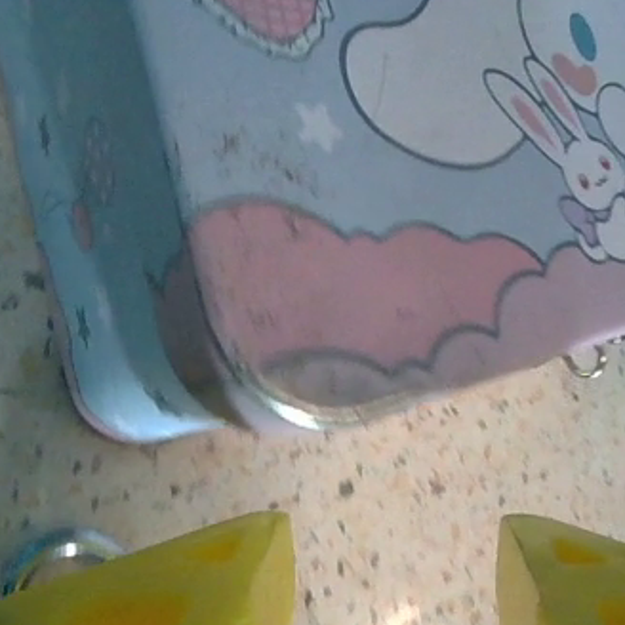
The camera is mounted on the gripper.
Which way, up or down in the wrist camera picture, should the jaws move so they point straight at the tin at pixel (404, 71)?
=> up
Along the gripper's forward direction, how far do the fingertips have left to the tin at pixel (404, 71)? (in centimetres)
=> 2.7 centimetres
